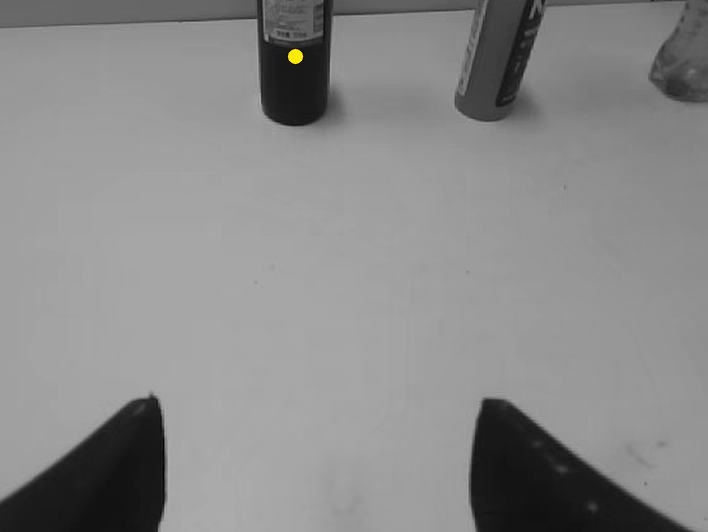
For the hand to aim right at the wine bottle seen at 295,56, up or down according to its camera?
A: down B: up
B
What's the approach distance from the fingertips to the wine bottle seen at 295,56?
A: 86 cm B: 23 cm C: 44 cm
C
